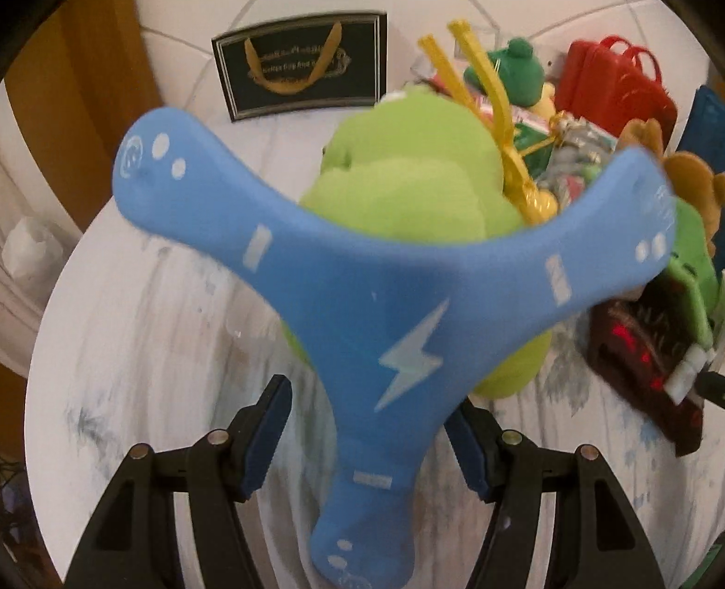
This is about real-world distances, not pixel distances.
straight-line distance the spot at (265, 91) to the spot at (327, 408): 45.9 cm
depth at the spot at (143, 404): 14.8 cm
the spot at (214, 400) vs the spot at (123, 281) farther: The spot at (123, 281)
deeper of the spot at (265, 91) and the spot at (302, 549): The spot at (265, 91)
